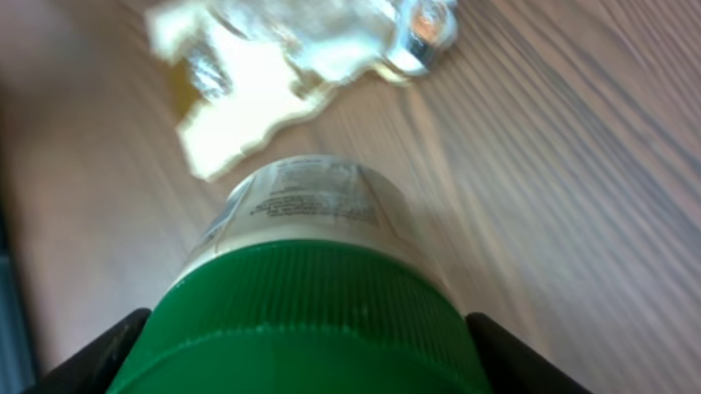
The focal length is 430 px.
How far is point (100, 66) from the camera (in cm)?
37.8
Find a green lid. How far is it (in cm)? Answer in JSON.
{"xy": [302, 330], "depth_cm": 6.4}
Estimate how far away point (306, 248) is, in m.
0.082
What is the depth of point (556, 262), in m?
0.249
